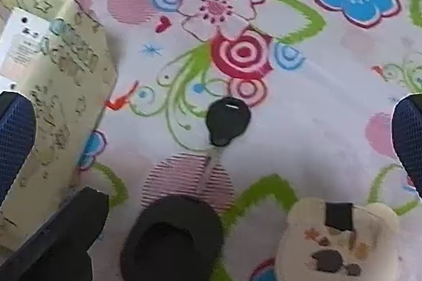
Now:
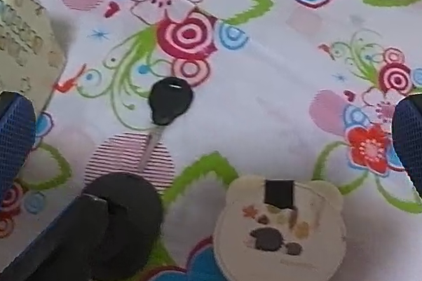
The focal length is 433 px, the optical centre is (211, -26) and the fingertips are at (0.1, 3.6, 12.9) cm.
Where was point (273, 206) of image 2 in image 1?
[333, 228]
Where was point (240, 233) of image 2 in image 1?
[301, 255]
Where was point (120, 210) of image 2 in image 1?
[177, 233]
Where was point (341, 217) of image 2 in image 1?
[398, 238]
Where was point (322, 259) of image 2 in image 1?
[379, 279]
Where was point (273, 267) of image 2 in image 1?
out of view
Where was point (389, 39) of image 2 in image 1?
out of view
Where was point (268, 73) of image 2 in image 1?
[324, 95]
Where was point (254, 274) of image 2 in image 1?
out of view
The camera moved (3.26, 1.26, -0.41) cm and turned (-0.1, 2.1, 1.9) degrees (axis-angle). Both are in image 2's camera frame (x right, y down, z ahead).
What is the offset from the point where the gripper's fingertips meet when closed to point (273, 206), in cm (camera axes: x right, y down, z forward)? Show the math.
Match in image 1: (333, 228)
Lens distortion: too large to triangulate
Depth by eye ≈ 22.1 cm
Right of the camera ≈ 3.5 cm
Down from the camera ≈ 13.3 cm
Offset = (right, down, depth) - fingertips = (3.5, 13.3, 22.1) - (0.1, 3.6, 12.9) = (3.4, 9.7, 9.2) cm
Between the fingers? no
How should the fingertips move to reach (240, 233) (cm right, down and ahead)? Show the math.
Match in image 1: (301, 255)
Lens distortion: too large to triangulate
Depth by eye ≈ 20.8 cm
Right of the camera ≈ 1.6 cm
Down from the camera ≈ 14.4 cm
Offset = (right, down, depth) - fingertips = (1.6, 14.4, 20.8) - (0.1, 3.6, 12.9) = (1.5, 10.8, 7.9) cm
Between the fingers? no
